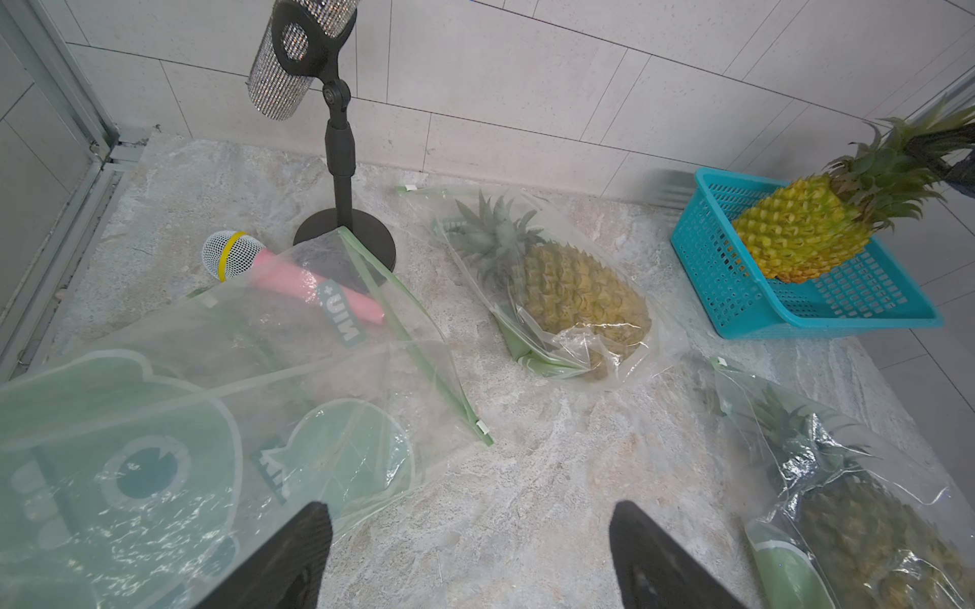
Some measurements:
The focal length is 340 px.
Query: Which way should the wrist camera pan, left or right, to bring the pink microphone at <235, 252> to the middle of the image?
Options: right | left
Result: left
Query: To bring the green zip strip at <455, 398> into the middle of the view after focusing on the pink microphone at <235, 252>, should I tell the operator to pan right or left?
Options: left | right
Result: right
